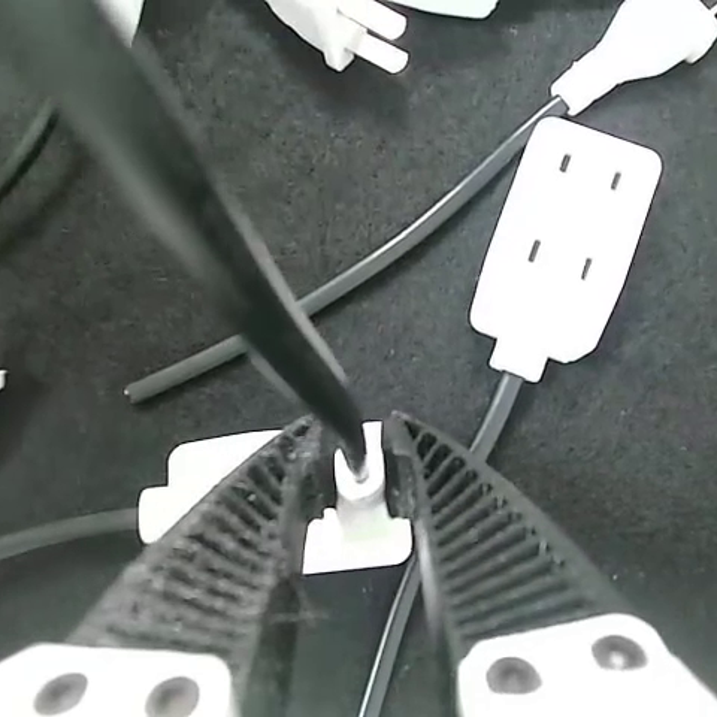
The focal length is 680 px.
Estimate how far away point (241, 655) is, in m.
0.08
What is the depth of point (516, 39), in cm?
17.2
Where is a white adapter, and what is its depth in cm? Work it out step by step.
Location: (578, 200)
Opposite edges: (517, 375), (603, 133)
Apparent size = √((603 - 517)² + (375 - 133)²) = 257 px
Actual size ≈ 5.6 cm
Distance = focal length × actual size / apparent size = 680 × 5.6 / 257 = 14.8 cm
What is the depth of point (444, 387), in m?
0.16
